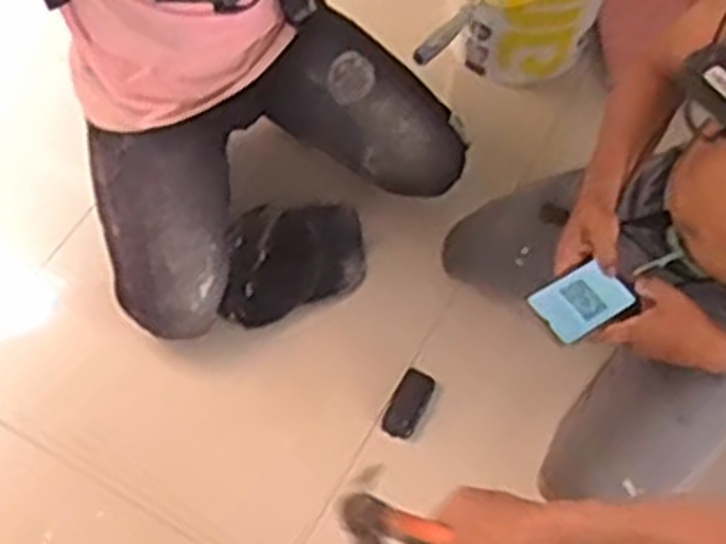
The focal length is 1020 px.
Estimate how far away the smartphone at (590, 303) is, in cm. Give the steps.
Edge pixels: (546, 327), (628, 283)
True span across the view: about 10.6 cm
Span in pixels = sqrt((628 - 546)^2 + (327 - 283)^2) = 93 px
Depth = focal length * true span / span in pixels = 1020 * 10.6 / 93 = 116.3 cm
